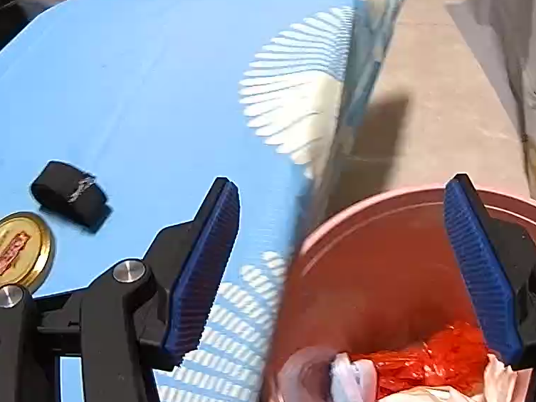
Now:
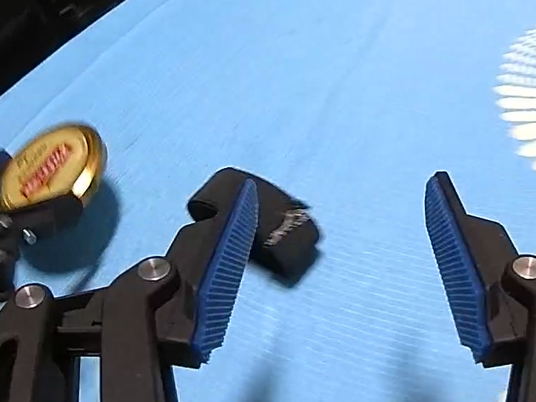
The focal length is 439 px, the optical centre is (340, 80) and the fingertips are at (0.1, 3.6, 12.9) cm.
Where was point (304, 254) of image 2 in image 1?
[97, 208]
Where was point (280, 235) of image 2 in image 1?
[76, 195]
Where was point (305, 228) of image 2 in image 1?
[92, 189]
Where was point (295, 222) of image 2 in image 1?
[85, 186]
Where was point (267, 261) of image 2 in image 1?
[74, 215]
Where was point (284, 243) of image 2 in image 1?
[80, 200]
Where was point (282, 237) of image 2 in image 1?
[78, 197]
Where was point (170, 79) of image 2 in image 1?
[20, 116]
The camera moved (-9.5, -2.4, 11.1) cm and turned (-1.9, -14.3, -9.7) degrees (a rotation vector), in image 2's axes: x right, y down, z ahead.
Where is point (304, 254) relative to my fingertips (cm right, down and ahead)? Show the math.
Same point in image 1: (97, 208)
Lens distortion: large, but it mostly cancels out here
Without the rotation = (97, 208) rotated by (1.9, 14.3, 9.7) degrees = (212, 151)
Parallax in y = 151 - 254 = -103 px
Pixels from centre = 151 - 80 = 71 px
Depth = (focal length × move down - pixels from centre × move ahead) / parallax = (439 × (-2.4) - 71 × 11.1) / (-103) = (-1053.6 - 788.1) / (-103) = -1841.7 / (-103) = 17.9 cm
Right of the camera ≈ -1.5 cm
Down from the camera ≈ 7.5 cm
Offset = (right, down, depth) - fingertips = (-1.5, 7.5, 17.9) - (0.1, 3.6, 12.9) = (-1.6, 3.9, 5.0) cm
Would closing now pinch that exact spot? no
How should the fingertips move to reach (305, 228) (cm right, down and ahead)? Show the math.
Same point in image 1: (92, 189)
Lens distortion: too large to triangulate
Depth ≈ 18.6 cm
Right of the camera ≈ -1.6 cm
Down from the camera ≈ 6.5 cm
Offset = (right, down, depth) - fingertips = (-1.6, 6.5, 18.6) - (0.1, 3.6, 12.9) = (-1.7, 2.9, 5.7) cm
Would closing now pinch that exact spot? no
